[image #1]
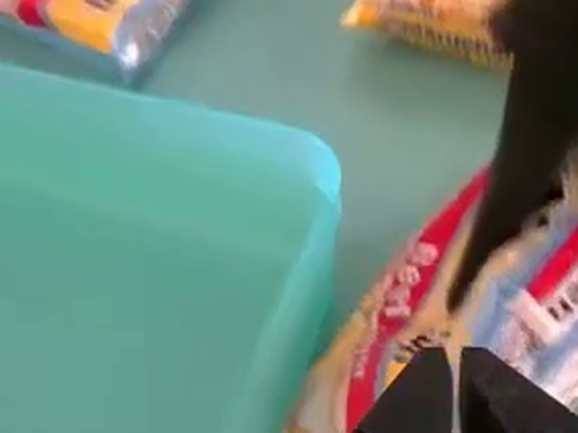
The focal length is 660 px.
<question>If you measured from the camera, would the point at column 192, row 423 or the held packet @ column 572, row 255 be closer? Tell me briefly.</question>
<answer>I'd say the held packet @ column 572, row 255.</answer>
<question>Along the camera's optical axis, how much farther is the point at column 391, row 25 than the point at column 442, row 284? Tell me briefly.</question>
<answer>Something like 14.1 cm.</answer>
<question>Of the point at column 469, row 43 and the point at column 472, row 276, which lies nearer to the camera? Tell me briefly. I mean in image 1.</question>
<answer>The point at column 472, row 276 is closest.</answer>
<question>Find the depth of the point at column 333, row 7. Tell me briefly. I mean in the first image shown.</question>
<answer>I'd say 33.6 cm.</answer>
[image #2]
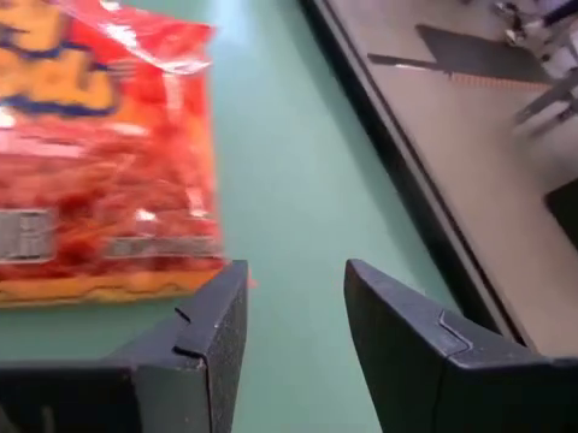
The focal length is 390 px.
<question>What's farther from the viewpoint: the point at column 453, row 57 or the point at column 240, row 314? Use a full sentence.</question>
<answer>The point at column 453, row 57 is the more distant one.</answer>
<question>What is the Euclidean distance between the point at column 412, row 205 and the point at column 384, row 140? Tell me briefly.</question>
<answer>Best guess: 4.3 cm.</answer>
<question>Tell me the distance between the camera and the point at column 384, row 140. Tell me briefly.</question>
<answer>23.6 cm, roughly.</answer>
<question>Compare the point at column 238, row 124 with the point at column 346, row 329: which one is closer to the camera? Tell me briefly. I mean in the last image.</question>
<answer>The point at column 346, row 329.</answer>
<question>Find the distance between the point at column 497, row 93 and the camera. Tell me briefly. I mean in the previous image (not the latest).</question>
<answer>It's about 28.9 cm away.</answer>
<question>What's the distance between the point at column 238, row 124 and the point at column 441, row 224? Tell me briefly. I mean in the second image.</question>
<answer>About 12.0 cm, straight-line.</answer>
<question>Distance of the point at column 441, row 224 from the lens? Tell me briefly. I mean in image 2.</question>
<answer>Around 21.2 cm.</answer>
